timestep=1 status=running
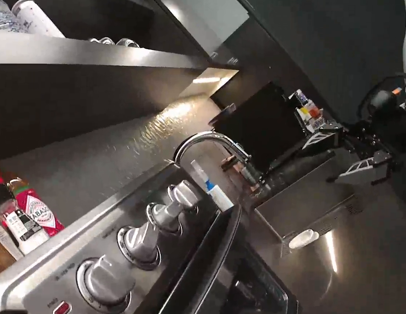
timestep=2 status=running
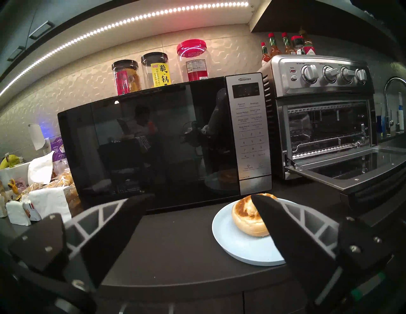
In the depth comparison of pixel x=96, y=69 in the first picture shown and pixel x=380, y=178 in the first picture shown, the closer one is pixel x=380, y=178 in the first picture shown.
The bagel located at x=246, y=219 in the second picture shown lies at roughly 25 centimeters from the camera.
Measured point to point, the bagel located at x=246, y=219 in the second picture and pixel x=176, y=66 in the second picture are 70 centimeters apart.
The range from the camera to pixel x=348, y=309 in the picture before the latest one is 53 centimeters.
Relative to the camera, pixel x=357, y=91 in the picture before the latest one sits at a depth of 107 centimeters.
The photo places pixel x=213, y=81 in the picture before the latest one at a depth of 253 centimeters.
